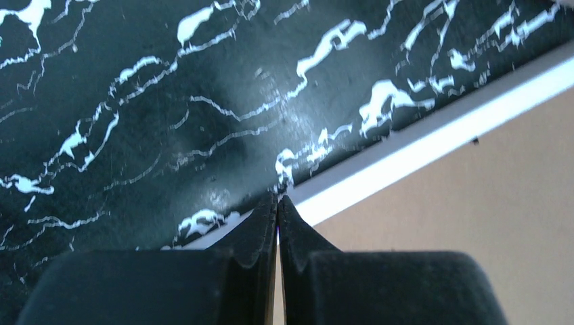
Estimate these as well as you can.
quick q: pixel [289, 222] under 9 inches from the cam? Return a boolean. -> True
quick q: pixel [16, 231] under 16 inches from the cam? Return a boolean. -> True
quick q: pixel [482, 132] under 4 inches from the cam? Return a boolean. -> False
